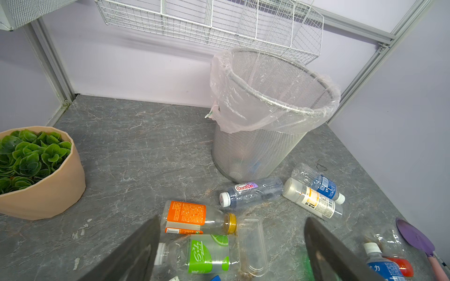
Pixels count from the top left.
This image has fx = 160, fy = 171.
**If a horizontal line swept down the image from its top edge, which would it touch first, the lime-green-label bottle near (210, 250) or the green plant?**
the green plant

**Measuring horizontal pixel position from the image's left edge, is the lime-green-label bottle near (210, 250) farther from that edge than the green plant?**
yes

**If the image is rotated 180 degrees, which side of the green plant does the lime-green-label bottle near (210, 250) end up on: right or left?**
left

